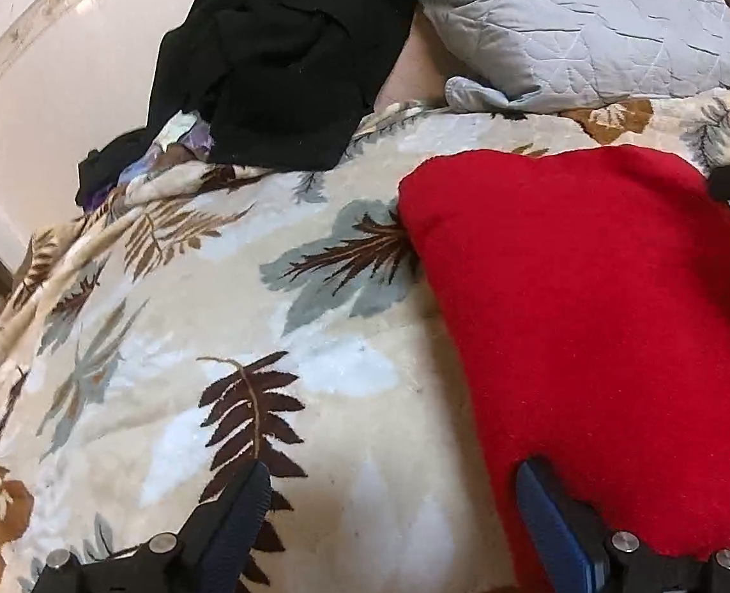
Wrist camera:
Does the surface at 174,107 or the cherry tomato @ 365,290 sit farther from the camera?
Not visible.
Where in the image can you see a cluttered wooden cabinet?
Not in frame.
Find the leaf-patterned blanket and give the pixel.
200,336
